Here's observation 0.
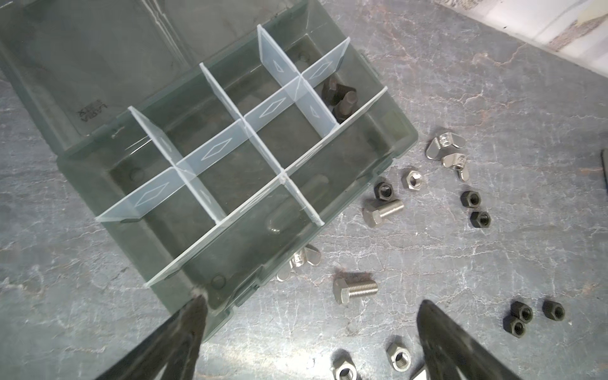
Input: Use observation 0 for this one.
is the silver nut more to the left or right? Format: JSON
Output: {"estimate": "right"}
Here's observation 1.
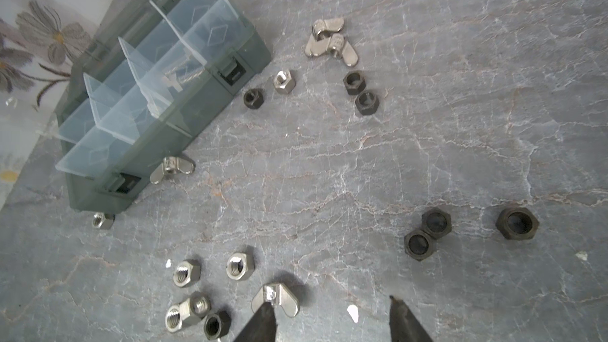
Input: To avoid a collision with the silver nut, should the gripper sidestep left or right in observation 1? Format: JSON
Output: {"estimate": "right"}
